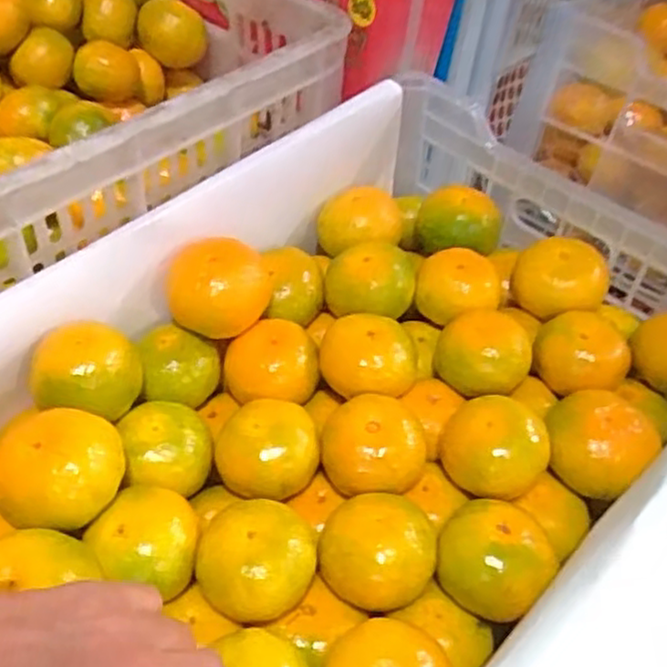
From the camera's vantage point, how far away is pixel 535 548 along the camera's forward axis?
0.391 meters

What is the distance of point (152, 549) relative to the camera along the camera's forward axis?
0.380m

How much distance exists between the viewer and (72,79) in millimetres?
688

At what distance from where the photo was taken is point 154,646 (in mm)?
280

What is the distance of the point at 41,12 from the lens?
0.695m

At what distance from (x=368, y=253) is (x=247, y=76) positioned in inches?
6.65

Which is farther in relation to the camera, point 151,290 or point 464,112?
point 464,112

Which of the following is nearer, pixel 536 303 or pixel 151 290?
pixel 151 290

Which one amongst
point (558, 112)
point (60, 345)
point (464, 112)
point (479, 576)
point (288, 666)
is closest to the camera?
point (288, 666)

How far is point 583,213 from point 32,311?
1.311 feet

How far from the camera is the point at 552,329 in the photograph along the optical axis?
50.1cm

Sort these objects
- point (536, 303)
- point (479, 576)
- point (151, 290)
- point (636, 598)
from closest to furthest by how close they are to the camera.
1. point (636, 598)
2. point (479, 576)
3. point (151, 290)
4. point (536, 303)

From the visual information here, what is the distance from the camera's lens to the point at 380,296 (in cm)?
50.9

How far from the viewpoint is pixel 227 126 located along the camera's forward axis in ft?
1.897

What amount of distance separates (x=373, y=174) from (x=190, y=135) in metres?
0.153

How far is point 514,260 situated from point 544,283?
2.08 inches

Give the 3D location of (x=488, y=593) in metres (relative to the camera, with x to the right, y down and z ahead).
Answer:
(0.082, 0.137, 0.382)

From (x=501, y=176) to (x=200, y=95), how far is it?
0.245 m

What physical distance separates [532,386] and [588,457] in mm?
74

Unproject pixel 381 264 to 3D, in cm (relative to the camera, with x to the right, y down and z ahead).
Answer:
(3.5, -5.0, 52.1)

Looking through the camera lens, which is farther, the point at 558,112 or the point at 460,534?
the point at 558,112

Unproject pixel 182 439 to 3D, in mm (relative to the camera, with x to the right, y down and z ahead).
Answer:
(-90, 63, 428)

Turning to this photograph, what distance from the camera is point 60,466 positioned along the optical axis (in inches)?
14.54
